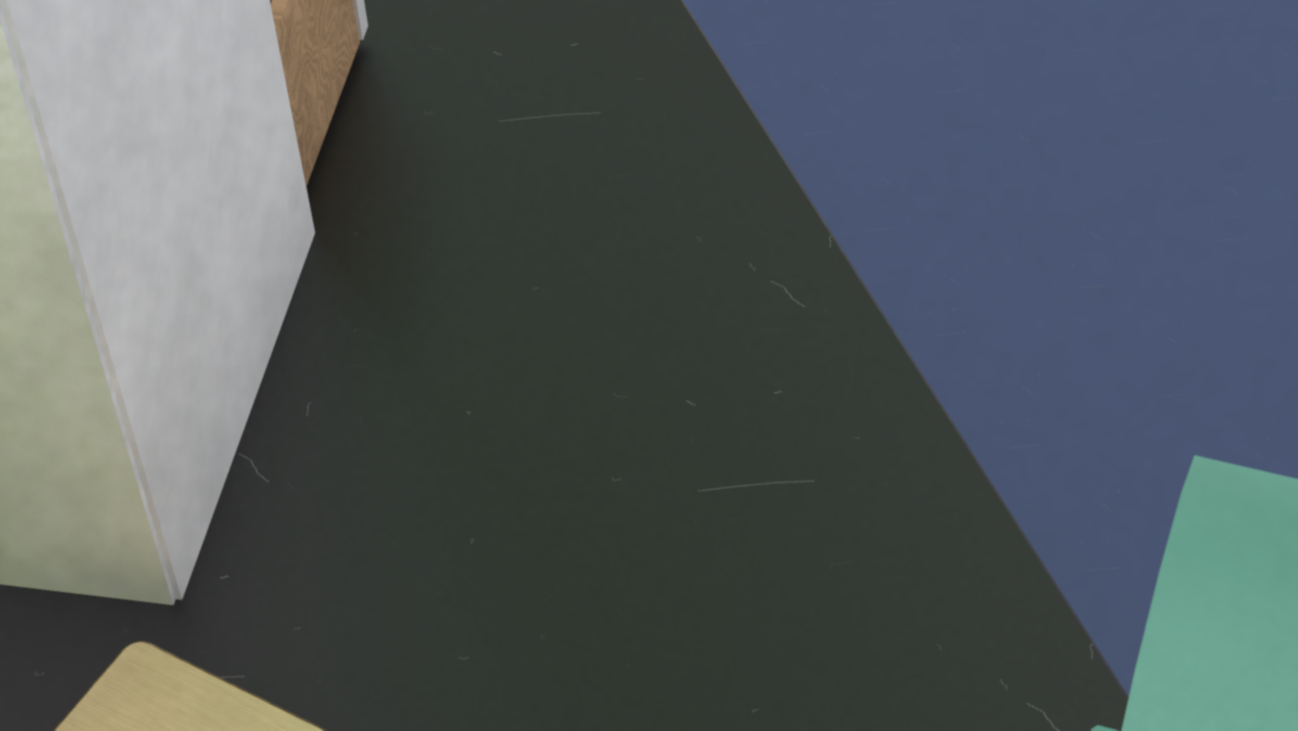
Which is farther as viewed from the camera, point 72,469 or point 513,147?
point 513,147

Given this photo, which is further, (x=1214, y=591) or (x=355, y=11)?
(x=355, y=11)

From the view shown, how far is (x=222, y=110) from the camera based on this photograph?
120.3 centimetres

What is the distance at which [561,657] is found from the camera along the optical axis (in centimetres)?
118.7

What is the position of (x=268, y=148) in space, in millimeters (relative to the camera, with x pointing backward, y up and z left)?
(-1279, 106, 186)

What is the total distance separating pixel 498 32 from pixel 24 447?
1.444 ft

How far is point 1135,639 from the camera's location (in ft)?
7.610

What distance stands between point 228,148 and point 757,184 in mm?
303

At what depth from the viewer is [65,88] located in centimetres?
101.2

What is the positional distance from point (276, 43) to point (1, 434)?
251 millimetres

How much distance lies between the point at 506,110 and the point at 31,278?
16.68 inches

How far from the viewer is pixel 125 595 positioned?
1217mm

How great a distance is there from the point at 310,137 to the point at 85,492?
29.5cm

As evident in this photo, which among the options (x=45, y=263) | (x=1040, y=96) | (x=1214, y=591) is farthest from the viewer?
(x=1040, y=96)

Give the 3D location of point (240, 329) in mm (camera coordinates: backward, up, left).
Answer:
(-1264, 17, 197)

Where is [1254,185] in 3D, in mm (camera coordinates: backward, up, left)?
(-2690, 184, -621)

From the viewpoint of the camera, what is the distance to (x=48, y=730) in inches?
46.15

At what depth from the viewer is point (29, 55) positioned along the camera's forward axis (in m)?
0.974

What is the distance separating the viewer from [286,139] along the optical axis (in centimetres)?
130.6

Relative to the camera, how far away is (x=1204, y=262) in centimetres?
262.1

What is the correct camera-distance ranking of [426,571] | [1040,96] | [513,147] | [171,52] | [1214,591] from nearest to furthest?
[1214,591]
[171,52]
[426,571]
[513,147]
[1040,96]

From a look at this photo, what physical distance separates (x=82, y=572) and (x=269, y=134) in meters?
0.232
